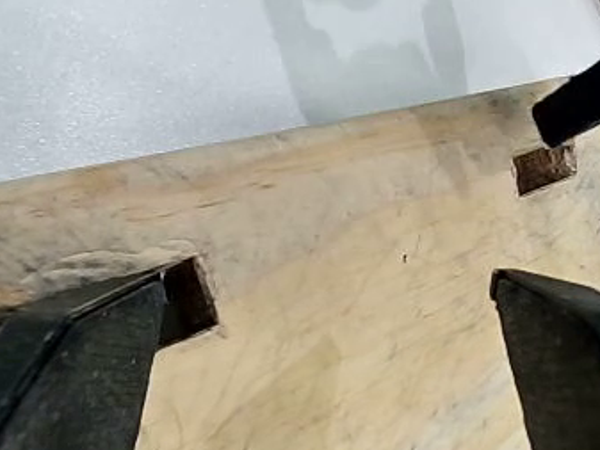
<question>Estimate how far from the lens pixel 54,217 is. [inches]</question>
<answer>3.7 inches</answer>
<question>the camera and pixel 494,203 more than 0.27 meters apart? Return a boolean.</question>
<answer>false</answer>
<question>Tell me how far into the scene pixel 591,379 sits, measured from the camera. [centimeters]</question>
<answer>6.5 centimeters</answer>
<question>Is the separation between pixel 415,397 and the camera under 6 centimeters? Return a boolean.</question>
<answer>false</answer>
